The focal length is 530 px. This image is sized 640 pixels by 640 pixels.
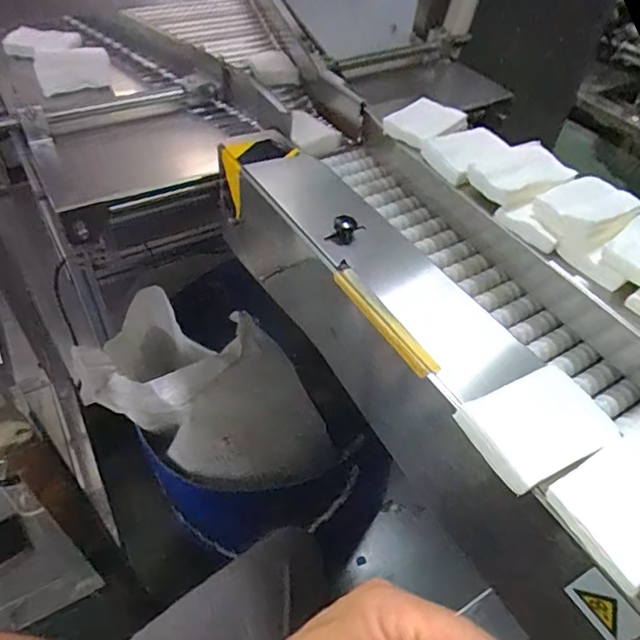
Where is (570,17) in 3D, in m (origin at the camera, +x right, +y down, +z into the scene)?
(0.534, -0.644, 1.126)

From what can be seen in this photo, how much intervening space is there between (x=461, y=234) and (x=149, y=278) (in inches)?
27.64

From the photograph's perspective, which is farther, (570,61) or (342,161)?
(570,61)

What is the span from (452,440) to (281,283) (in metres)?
0.423

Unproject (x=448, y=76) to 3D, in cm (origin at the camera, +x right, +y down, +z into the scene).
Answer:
(26.1, -49.3, 106.9)

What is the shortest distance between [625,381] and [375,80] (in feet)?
2.417

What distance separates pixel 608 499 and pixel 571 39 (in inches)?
45.89

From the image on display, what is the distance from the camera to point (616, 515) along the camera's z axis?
1.141ft

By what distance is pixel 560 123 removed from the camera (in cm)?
140.1

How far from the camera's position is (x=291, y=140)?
0.736 meters

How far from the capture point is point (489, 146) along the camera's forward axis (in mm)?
650

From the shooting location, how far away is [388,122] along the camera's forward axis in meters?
0.713

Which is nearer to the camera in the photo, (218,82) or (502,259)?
(502,259)

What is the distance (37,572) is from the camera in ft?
2.816

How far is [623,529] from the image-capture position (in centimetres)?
34.3

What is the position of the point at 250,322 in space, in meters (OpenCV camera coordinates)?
(-0.108, 0.004, 0.830)

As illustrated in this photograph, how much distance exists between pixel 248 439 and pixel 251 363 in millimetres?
137

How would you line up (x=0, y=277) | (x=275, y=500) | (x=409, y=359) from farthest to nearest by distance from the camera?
(x=275, y=500), (x=0, y=277), (x=409, y=359)

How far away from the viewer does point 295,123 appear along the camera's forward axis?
0.742 meters

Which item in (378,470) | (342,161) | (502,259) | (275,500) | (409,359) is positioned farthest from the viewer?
(275,500)

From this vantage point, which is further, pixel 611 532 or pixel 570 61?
pixel 570 61

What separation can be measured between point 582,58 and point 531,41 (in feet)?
0.706

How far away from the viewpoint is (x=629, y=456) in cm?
37.8
